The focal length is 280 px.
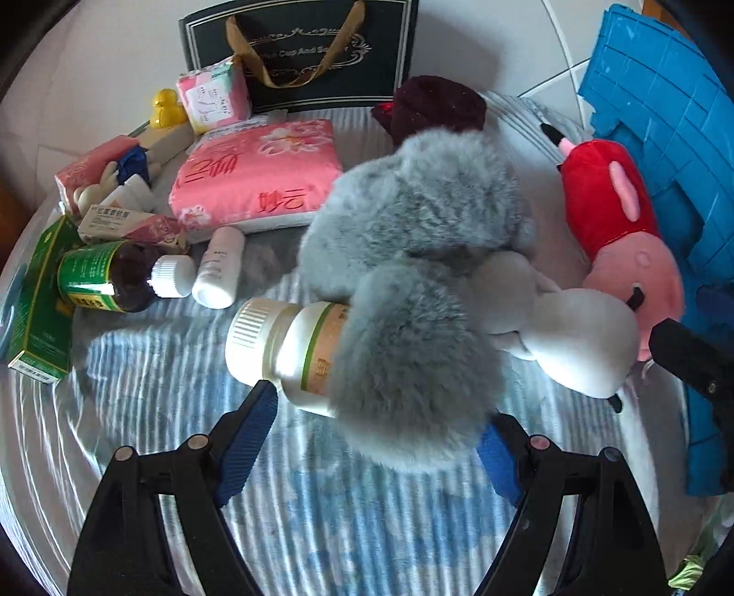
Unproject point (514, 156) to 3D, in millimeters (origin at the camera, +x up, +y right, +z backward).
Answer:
(186, 180, -269)

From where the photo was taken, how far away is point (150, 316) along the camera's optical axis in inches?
6.28

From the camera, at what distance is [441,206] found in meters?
0.11

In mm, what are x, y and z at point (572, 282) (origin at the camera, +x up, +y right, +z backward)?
(23, 172, -188)

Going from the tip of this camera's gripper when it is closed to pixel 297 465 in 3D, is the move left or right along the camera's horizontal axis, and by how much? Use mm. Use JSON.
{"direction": "left", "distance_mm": 35}

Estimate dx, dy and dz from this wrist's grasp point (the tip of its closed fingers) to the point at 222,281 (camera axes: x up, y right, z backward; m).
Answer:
(0.052, -0.084, -0.020)

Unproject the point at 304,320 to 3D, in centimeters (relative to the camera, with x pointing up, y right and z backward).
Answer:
(-0.4, -2.6, -11.6)

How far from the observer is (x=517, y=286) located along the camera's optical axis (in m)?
0.14

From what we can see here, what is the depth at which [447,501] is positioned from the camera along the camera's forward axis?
0.395 ft

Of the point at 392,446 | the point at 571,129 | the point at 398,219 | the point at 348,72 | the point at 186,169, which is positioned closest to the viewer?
the point at 392,446

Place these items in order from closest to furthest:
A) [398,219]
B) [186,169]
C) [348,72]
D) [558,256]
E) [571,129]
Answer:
[398,219], [186,169], [558,256], [348,72], [571,129]

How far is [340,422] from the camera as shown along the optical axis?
0.304 feet

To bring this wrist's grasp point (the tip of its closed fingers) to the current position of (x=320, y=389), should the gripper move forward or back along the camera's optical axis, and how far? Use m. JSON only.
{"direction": "back", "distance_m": 0.022}

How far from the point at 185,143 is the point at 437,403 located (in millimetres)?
380

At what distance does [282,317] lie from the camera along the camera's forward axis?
0.12 m

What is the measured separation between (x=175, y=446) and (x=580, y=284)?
31.8 cm

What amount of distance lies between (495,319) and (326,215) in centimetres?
10.5

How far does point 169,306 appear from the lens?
165mm

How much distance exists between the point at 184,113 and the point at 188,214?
0.20m

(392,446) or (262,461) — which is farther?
(262,461)

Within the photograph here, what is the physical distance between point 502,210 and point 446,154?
3.6 cm

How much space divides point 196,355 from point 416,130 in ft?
0.80

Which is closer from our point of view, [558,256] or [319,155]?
[319,155]

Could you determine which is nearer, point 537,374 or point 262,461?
point 262,461

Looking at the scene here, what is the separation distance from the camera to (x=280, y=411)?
0.14m

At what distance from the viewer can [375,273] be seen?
10.9 cm

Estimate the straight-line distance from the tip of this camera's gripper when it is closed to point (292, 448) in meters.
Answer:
0.05
